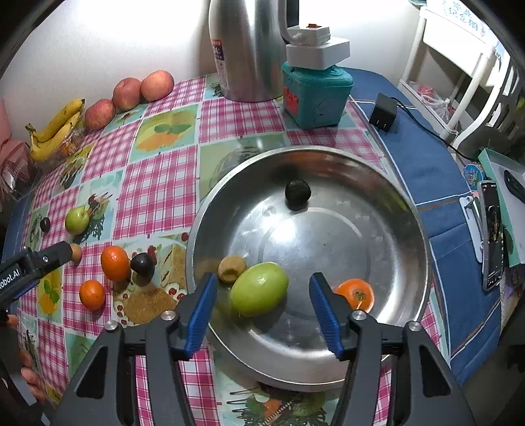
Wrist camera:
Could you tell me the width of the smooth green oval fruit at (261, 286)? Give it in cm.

4.9 cm

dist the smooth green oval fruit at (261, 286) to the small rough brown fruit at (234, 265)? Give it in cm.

3.4 cm

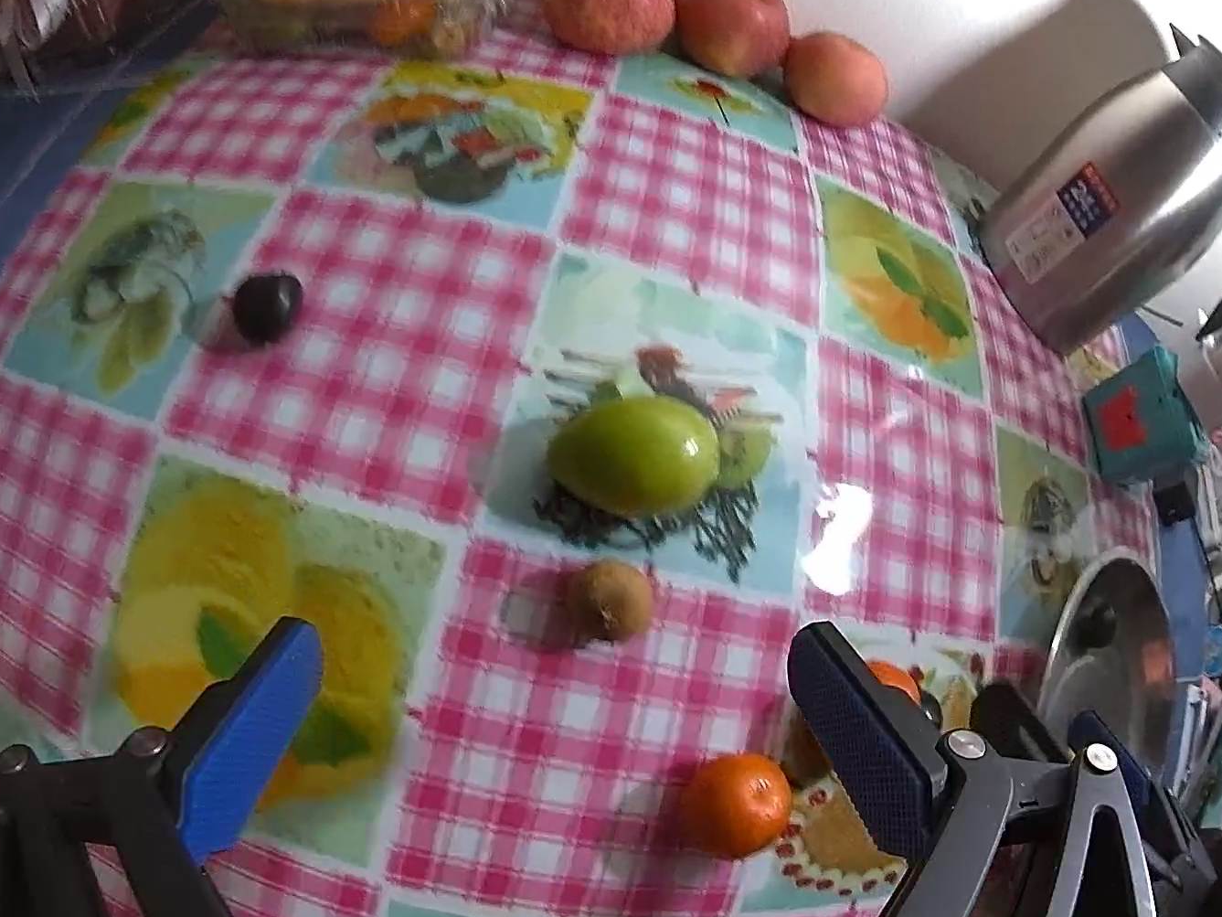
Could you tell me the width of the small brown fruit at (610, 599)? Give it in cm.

2.5 cm

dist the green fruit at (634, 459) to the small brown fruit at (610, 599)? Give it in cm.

4.1 cm

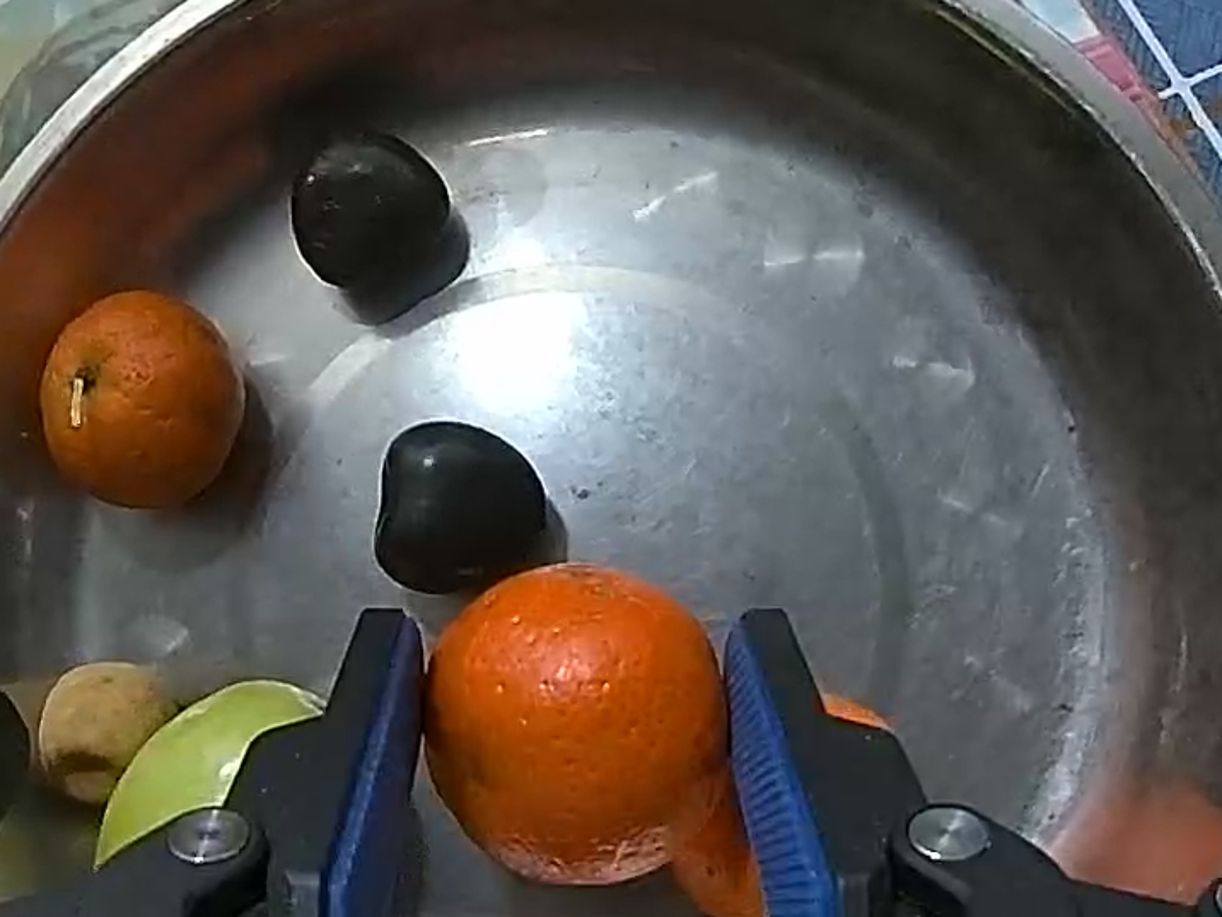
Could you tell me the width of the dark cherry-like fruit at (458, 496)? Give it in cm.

2.5 cm

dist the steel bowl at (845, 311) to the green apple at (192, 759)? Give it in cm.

12.6 cm

